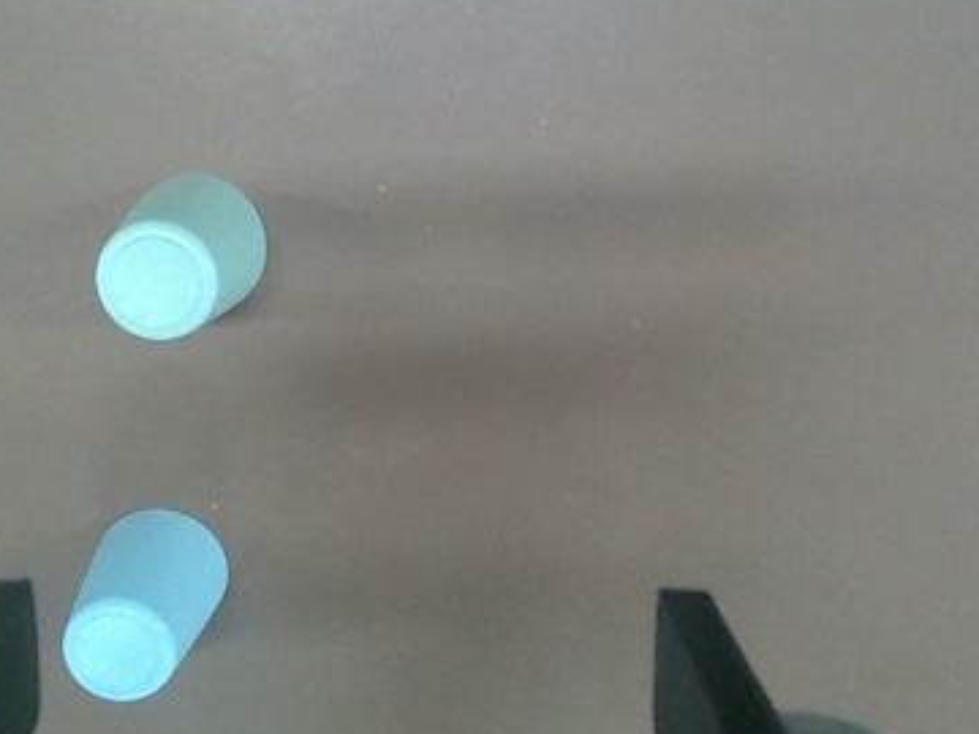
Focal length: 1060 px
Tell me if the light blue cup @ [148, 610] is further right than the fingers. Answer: No.
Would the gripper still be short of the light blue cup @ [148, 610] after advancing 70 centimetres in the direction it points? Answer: No.
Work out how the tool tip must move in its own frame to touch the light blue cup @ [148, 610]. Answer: 11.7 centimetres left, 15.7 centimetres down, 31.5 centimetres forward.
